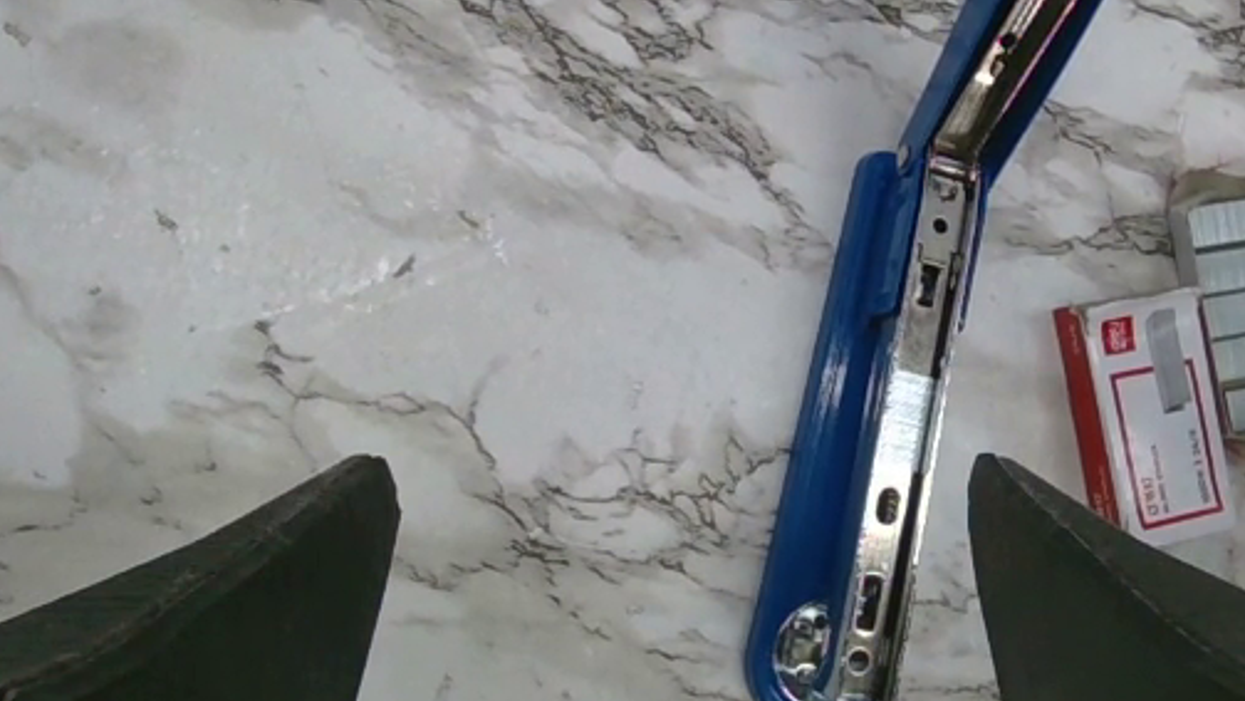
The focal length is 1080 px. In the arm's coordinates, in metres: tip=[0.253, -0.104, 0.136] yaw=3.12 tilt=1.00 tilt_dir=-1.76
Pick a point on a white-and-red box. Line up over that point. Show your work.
White-and-red box: at (1139, 375)
Where the gripper would land: (574, 471)
Error right in the image ~ 0.152 m
Error up in the image ~ 0.024 m
Image right, in the arm's axes = (cos(yaw), sin(yaw)) = (cos(3.12), sin(3.12)) = (-1.000, 0.022)
Image up, in the arm's axes = (-sin(yaw), cos(yaw)) = (-0.022, -1.000)
Move = error right * image right + error up * image up = 0.152 * (-1.000, 0.022) + 0.024 * (-0.022, -1.000) = (-0.153, -0.021) m
Goal = tip + move = (0.253, -0.104) + (-0.153, -0.021) = (0.100, -0.125) m
Length of the move = sqrt((-0.153)**2 + (-0.021)**2) = 0.154 m
Already lined up (within 0.02 m)? 0.154 >= 0.02, so no
